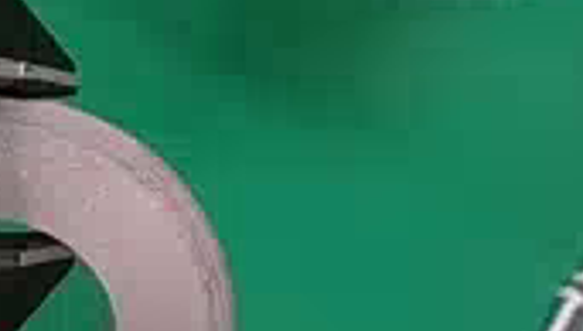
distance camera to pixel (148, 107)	34 centimetres
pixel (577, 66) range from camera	46 centimetres
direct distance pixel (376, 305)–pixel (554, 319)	16 centimetres
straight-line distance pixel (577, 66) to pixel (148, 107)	28 centimetres
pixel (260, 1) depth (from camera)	35 centimetres
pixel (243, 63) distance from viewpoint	35 centimetres
